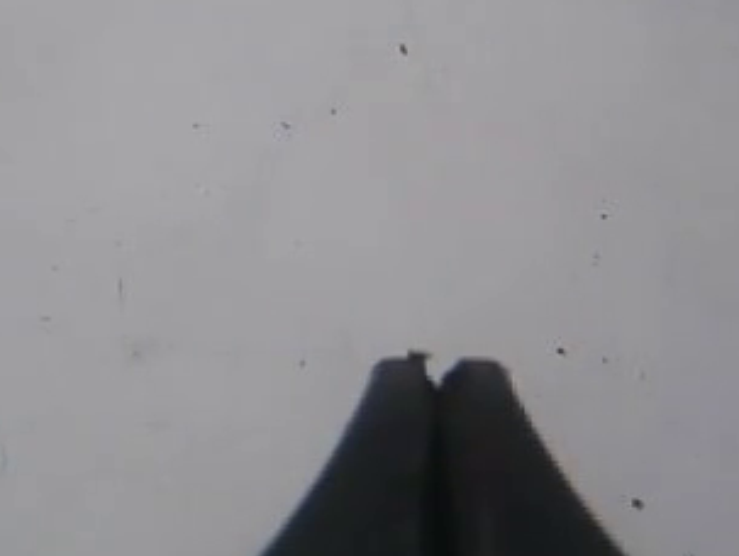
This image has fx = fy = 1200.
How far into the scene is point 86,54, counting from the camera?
31.9 cm.
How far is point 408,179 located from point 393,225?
1.8 cm.
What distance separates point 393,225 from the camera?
31.1 cm.
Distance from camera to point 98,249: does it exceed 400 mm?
No.
